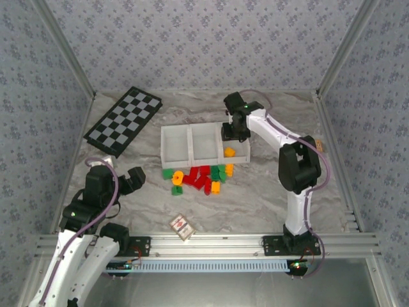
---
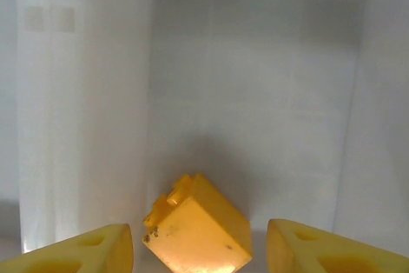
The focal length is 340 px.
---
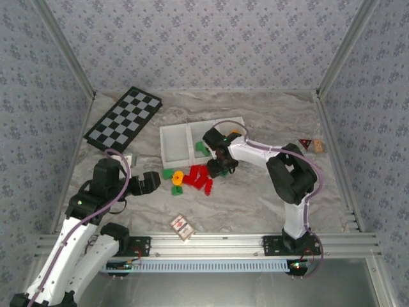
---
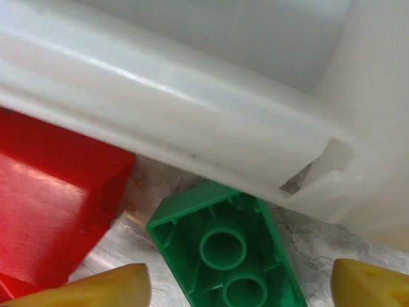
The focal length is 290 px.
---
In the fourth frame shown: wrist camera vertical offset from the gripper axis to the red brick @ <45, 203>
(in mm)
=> up 36 mm
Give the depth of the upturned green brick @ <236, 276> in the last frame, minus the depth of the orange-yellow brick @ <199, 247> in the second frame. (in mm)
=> -64 mm
